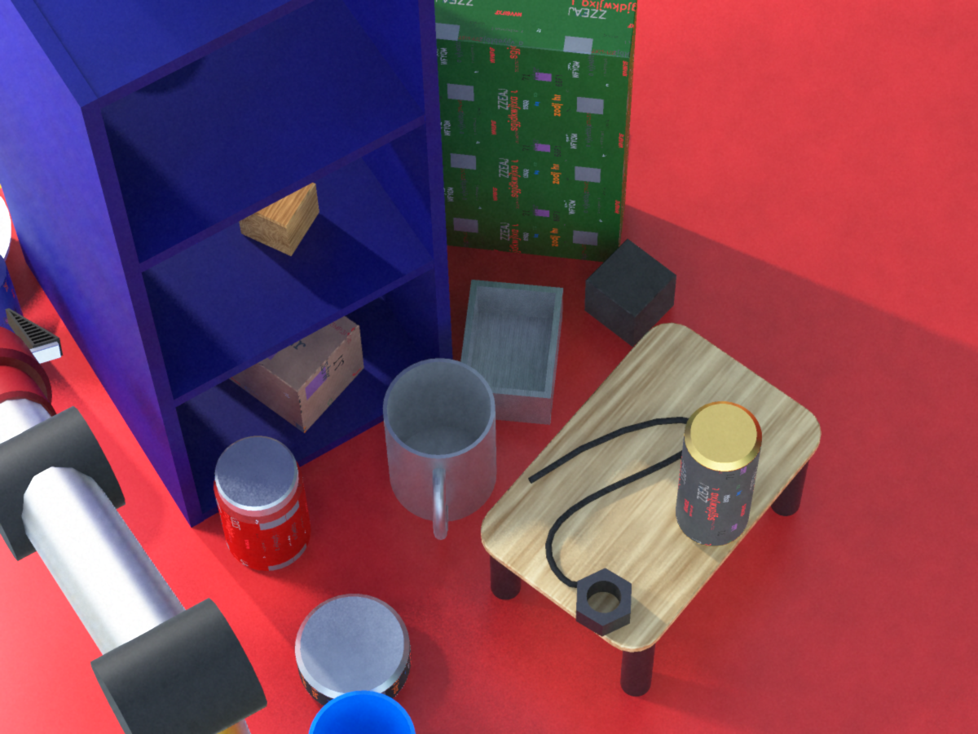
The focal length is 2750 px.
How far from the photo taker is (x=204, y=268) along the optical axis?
6.503ft

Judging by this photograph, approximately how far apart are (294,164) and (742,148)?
57.9cm

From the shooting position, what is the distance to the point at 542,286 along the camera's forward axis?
2154 millimetres

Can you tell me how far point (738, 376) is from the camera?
6.685 ft

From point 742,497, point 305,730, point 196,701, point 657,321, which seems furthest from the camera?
point 657,321

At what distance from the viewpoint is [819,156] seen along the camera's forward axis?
88.94 inches

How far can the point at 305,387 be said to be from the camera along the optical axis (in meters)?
2.08

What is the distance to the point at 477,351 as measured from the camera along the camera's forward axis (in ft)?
7.14

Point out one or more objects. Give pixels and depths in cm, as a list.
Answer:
- mug (441, 425): 214.3 cm
- nut (608, 585): 194.8 cm

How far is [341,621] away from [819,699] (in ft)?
1.18

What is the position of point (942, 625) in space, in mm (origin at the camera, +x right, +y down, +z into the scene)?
(341, 195, 2066)

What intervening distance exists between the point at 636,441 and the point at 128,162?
1.471 ft

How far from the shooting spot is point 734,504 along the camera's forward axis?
6.269 feet

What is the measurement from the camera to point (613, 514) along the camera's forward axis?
198.7 cm

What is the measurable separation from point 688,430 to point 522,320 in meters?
0.34

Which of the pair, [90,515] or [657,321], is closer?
[90,515]

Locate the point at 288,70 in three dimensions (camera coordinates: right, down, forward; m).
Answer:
(-0.134, -0.197, 1.830)

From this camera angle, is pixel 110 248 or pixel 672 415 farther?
pixel 672 415
